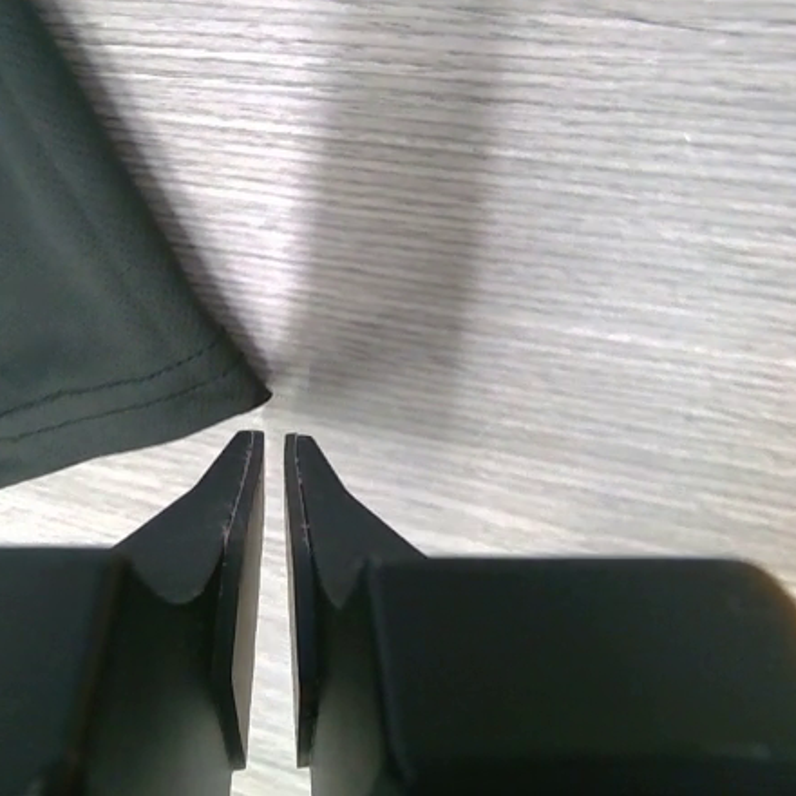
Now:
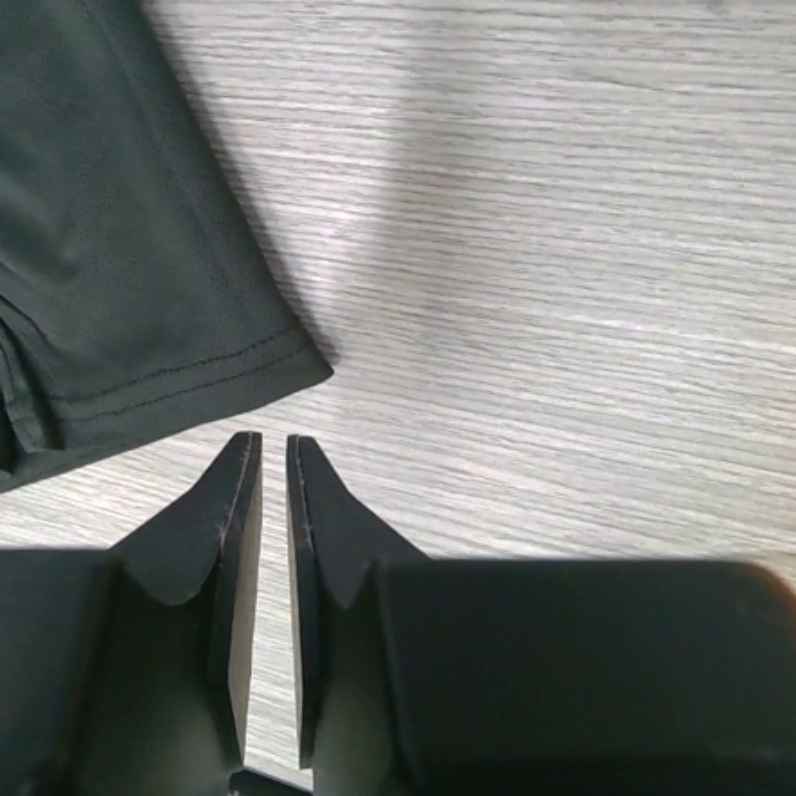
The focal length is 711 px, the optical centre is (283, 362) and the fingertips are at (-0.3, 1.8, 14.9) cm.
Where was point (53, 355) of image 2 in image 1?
out of view
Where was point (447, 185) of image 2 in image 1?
[408, 161]
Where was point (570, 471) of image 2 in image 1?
[563, 508]
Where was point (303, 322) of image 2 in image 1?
[230, 333]
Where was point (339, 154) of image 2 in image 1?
[264, 120]
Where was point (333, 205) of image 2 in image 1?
[261, 187]
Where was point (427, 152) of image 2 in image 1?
[381, 118]
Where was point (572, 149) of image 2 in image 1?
[575, 113]
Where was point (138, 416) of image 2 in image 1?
[40, 444]
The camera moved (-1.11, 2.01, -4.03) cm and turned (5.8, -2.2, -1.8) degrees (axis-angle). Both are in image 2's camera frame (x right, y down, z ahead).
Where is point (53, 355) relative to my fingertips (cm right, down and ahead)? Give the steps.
Same point in image 1: out of view, so can't triangulate
Depth ≈ 22.6 cm
Right of the camera = (x − centre x) × depth / focal length = (53 − 283) × 22.6 / 711 = -7.3 cm
Down from the camera = (y − centre y) × depth / focal length = (355 − 362) × 22.6 / 711 = -0.2 cm
From the fingertips = (right, down, depth) − fingertips = (-7.3, -0.2, 22.6) − (-0.3, 1.8, 14.9) = (-7.0, -2.0, 7.7) cm
Between the fingers? no
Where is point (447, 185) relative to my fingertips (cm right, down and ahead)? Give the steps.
Same point in image 1: (408, 161)
Lens distortion: small
With the camera's turn undone = (408, 161) rotated by (-5.8, 2.2, 1.8) degrees = (438, 240)
Disparity in y = 240 − 185 = 55 px
Pixels from centre = 240 − 362 = -122 px
Depth = (focal length × move down − pixels from centre × move ahead) / disparity = (711 × 2.01 − (-122) × (-4.03)) / 55 = (1429.11 − 491.66) / 55 = 937.45 / 55 = 17.0 cm
Right of the camera = (x − centre x) × depth / focal length = (447 − 283) × 17.0 / 711 = 3.9 cm
Down from the camera = (y − centre y) × depth / focal length = (185 − 362) × 17.0 / 711 = -4.2 cm
From the fingertips = (right, down, depth) − fingertips = (3.9, -4.2, 17.0) − (-0.3, 1.8, 14.9) = (4.2, -6.0, 2.1) cm
Between the fingers? no
